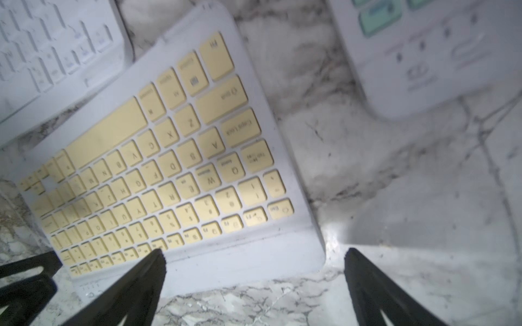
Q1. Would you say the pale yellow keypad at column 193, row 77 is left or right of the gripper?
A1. Left.

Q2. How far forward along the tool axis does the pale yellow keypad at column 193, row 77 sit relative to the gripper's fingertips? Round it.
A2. About 5 cm along the axis.

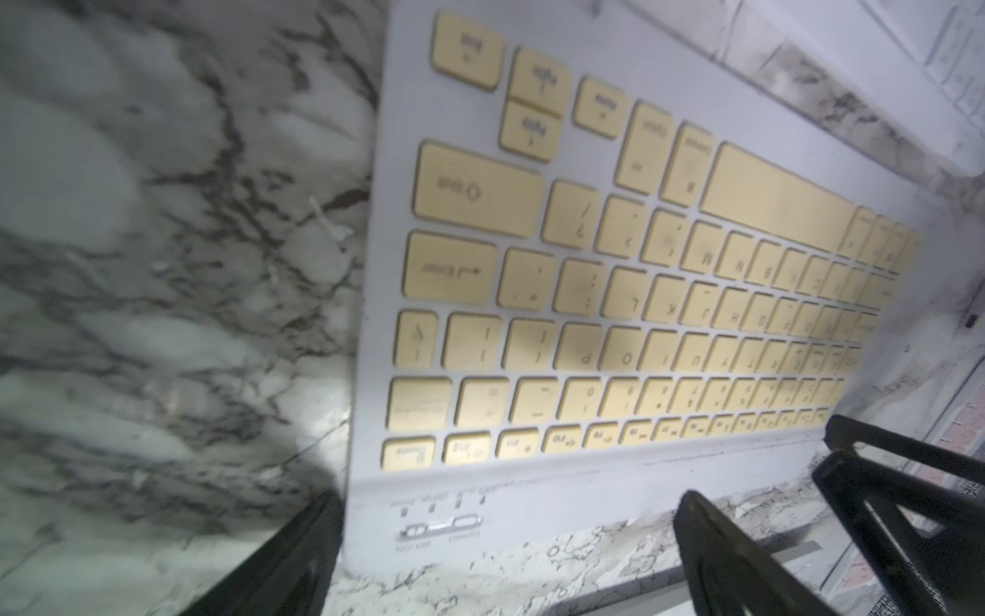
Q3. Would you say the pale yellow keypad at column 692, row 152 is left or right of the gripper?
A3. Right.

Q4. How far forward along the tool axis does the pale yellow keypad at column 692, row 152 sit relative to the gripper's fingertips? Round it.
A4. About 4 cm along the axis.

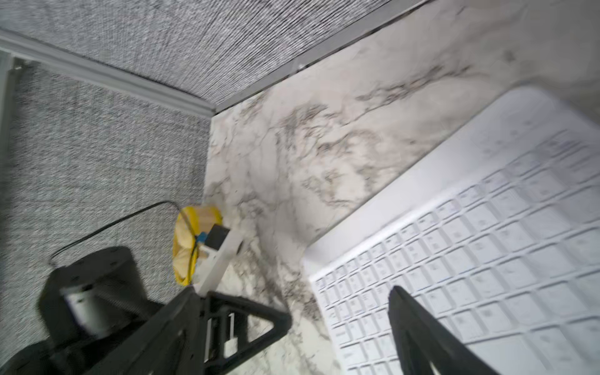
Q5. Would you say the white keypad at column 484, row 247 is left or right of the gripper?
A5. Right.

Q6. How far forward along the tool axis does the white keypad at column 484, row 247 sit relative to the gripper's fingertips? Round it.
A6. About 5 cm along the axis.

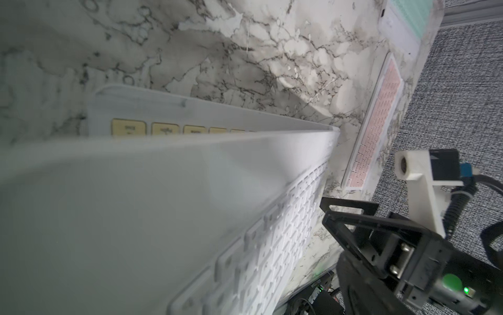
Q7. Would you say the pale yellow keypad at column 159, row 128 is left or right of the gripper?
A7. Left.

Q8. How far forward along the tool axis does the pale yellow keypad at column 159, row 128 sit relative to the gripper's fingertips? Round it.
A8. About 4 cm along the axis.

